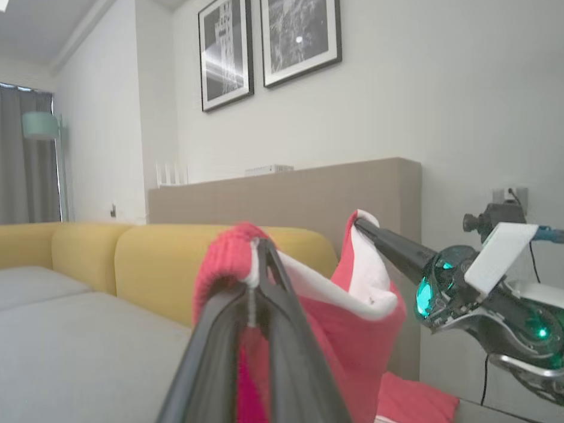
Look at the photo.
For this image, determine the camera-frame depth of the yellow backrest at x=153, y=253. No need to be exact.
4 feet

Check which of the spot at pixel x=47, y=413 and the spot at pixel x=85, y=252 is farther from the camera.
the spot at pixel x=85, y=252

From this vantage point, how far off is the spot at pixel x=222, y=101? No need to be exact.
6 feet

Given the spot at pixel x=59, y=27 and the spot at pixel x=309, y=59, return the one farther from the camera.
the spot at pixel x=59, y=27

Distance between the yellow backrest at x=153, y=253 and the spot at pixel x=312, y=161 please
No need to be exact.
3 feet

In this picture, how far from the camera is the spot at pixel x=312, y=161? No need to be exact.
5 feet

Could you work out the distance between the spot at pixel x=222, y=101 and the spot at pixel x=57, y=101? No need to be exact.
8 feet

